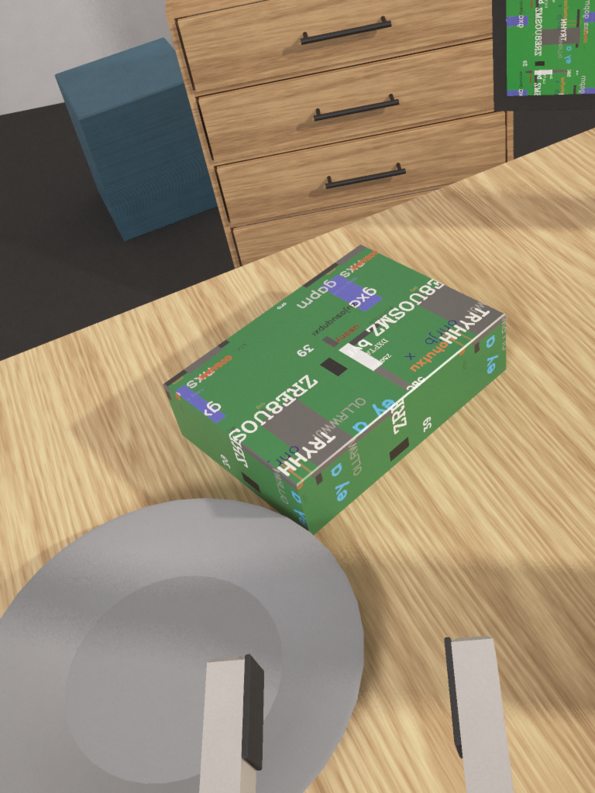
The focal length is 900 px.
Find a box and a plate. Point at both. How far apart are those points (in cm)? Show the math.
Box: at (338, 383), depth ≈ 54.0 cm
Plate: at (151, 642), depth ≈ 48.9 cm
Difference in the image plane ≈ 17.6 cm
Depth difference = 54.0 - 48.9 = 5.1 cm
Distance = √(difference in the image plane² + depth difference²) = √(17.6² + 5.1²) = 18.3 cm
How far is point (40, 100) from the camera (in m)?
3.15
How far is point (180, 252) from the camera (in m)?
2.38
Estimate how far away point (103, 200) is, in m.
2.63
